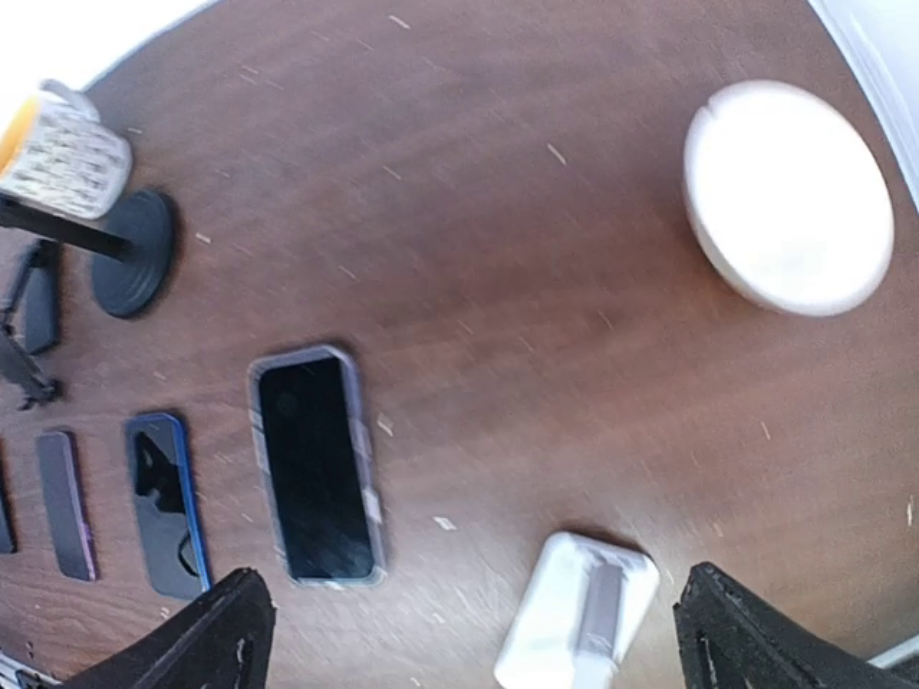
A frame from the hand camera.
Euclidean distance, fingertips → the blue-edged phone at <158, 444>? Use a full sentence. The gap between the jaw tips and the blue-edged phone at <158, 444> is about 12.8 inches.
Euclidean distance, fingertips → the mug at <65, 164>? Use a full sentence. The gap between the jaw tips and the mug at <65, 164> is about 17.3 inches.
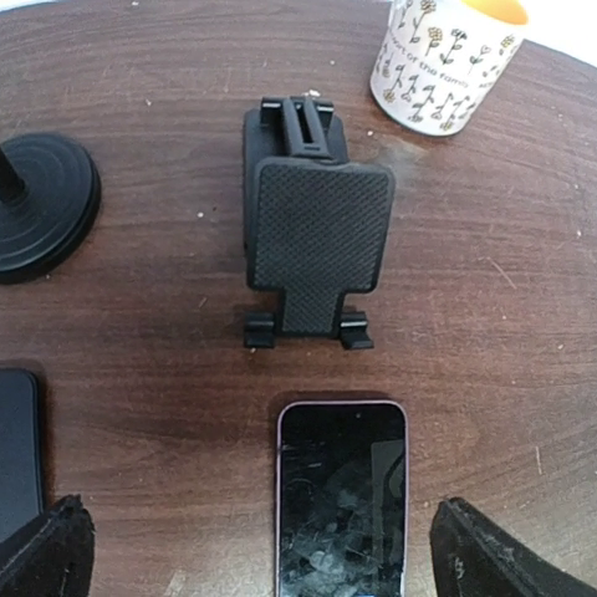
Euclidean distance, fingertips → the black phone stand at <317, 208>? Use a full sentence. The gap between the jaw tips and the black phone stand at <317, 208> is about 5.6 inches.
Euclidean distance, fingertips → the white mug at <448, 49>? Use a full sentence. The gap between the jaw tips and the white mug at <448, 49> is about 10.8 inches.
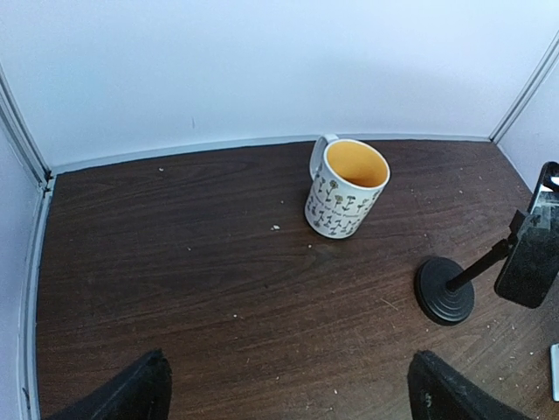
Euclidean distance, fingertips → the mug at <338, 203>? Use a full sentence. The gap between the jaw tips and the mug at <338, 203> is about 11.2 inches.
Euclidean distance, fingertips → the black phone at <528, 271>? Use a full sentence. The gap between the jaw tips and the black phone at <528, 271> is about 11.0 inches.
